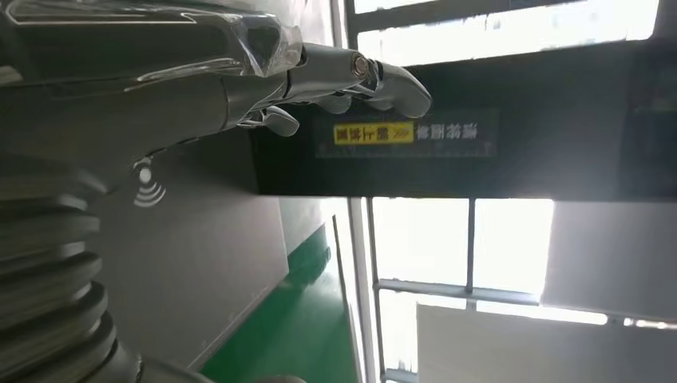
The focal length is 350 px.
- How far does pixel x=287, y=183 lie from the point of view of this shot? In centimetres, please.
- 39.1 centimetres or so.
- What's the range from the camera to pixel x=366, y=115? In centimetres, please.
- It's roughly 33.8 centimetres from the lens.
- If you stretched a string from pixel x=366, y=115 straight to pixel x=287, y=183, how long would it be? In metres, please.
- Somewhere around 0.120 metres.
